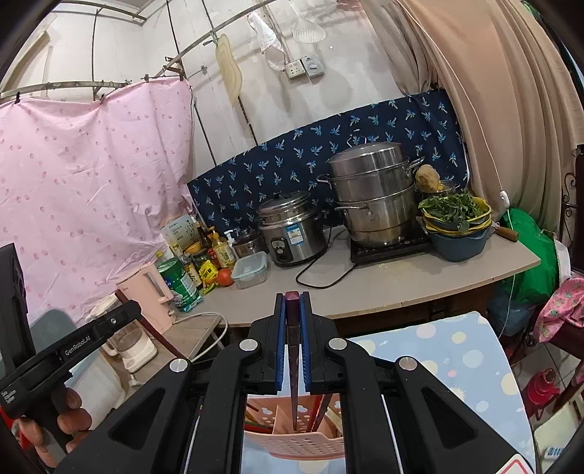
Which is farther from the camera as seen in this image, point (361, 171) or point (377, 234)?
point (377, 234)

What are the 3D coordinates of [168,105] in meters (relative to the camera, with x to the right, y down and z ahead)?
(-0.688, -0.769, 0.932)

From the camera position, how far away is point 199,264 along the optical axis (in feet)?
3.38

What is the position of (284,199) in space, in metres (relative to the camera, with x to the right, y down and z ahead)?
(-0.037, -0.176, 0.866)

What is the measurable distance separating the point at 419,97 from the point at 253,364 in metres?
1.11

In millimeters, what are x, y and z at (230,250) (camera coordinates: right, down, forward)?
(-319, 26, 1109)

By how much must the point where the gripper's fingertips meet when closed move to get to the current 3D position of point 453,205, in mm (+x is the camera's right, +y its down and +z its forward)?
(422, -141, 355)

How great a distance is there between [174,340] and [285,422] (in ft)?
1.71

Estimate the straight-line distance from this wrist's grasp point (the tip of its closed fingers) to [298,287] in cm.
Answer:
64.3

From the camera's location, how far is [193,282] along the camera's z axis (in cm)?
96.8

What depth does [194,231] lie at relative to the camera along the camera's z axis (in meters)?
1.21

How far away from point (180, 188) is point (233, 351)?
1276 mm

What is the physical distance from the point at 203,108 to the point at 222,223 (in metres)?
0.72

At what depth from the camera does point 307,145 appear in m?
0.96

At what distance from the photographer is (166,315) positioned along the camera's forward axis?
0.71 meters

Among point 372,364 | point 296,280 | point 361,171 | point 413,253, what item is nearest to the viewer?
point 372,364

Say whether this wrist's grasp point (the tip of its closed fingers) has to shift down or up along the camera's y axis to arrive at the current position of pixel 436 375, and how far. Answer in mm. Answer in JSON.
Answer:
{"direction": "down", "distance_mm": 216}

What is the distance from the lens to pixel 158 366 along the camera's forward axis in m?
0.52

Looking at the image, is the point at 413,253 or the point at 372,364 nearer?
the point at 372,364

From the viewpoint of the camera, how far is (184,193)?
3.828 ft

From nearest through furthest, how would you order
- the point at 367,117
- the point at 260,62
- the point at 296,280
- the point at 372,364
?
the point at 372,364 → the point at 296,280 → the point at 367,117 → the point at 260,62

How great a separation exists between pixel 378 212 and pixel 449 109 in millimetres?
664

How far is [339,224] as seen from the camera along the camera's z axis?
114.0cm

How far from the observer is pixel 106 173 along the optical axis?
70.0cm

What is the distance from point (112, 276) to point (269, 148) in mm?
899

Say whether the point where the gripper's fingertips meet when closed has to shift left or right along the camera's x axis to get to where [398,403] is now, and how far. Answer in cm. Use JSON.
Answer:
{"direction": "right", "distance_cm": 3.1}

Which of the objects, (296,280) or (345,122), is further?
(345,122)
